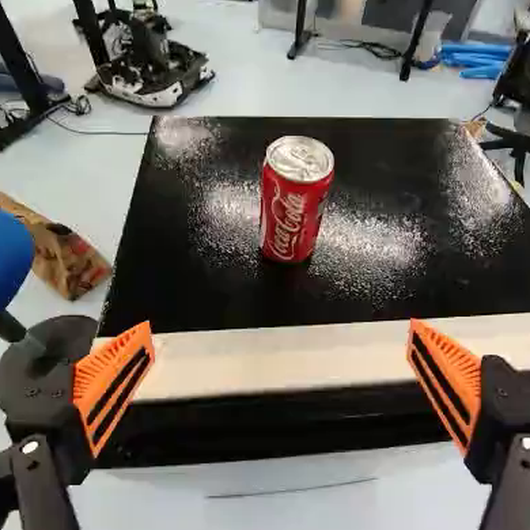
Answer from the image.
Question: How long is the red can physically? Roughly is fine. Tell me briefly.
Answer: 0.11 m or so.

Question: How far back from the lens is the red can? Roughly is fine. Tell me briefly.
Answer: About 0.26 m from the camera.

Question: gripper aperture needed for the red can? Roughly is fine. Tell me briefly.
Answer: 0.05 m or so.

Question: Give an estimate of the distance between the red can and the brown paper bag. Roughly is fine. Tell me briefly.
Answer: Around 0.98 m.

